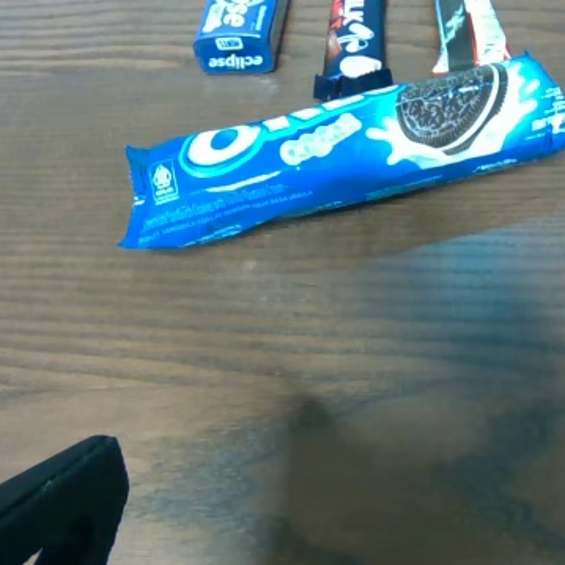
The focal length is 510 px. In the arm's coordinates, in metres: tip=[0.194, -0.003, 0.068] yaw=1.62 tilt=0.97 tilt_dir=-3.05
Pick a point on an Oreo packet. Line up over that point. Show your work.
Oreo packet: at (402, 139)
Spot straight below the gripper: (366, 510)
Gap right in the picture ≈ 0.016 m
Gap up in the picture ≈ 0.124 m
Picture right, in the arm's axes = (cos(yaw), sin(yaw)) = (cos(1.62), sin(1.62)) = (-0.049, 0.999)
Picture up, in the arm's axes = (-sin(yaw), cos(yaw)) = (-0.999, -0.049)
Move = gap right · picture right + gap up · picture up = 0.016 · (-0.049, 0.999) + 0.124 · (-0.999, -0.049) = (-0.125, 0.010) m
Target = tip + move = (0.194, -0.003) + (-0.125, 0.010) = (0.069, 0.007) m
Distance to move = √((-0.125)² + 0.010²) = 0.125 m
Lined up before moving (within 0.02 m)? 0.125 ≥ 0.02, so no
